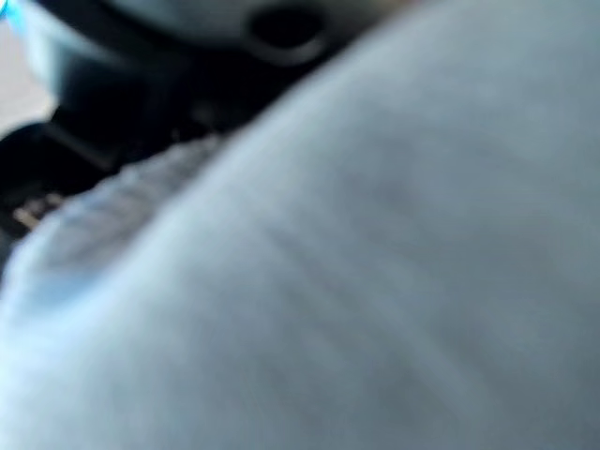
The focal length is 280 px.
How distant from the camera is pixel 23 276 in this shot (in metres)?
0.087

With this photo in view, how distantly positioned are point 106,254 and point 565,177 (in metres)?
0.113

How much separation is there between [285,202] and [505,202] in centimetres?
4.3

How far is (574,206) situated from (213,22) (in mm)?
137

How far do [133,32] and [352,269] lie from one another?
150 mm

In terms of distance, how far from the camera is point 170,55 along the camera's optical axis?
0.127 metres

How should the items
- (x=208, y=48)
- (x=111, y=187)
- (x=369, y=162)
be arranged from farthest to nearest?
(x=208, y=48) > (x=111, y=187) > (x=369, y=162)

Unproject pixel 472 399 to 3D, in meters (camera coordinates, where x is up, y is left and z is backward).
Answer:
(-0.020, -0.021, -0.034)

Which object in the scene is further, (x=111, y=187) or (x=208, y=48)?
(x=208, y=48)

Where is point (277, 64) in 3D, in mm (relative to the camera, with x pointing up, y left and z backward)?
(75, 9, -124)

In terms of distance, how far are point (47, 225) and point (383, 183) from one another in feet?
0.342

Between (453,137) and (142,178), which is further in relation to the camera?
(142,178)

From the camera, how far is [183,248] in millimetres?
50

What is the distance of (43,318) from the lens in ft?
0.246

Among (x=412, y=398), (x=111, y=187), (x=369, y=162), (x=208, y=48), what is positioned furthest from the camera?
(x=208, y=48)

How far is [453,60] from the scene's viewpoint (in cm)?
4.8

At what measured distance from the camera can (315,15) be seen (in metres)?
0.114

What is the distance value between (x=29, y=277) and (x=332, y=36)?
0.140 metres

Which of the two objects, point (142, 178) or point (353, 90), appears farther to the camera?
point (142, 178)

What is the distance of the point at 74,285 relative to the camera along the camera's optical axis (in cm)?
7.9

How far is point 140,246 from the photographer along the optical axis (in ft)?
0.230

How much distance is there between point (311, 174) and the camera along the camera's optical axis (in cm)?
5.7

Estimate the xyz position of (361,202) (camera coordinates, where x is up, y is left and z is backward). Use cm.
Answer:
(0.7, -1.3, -5.7)
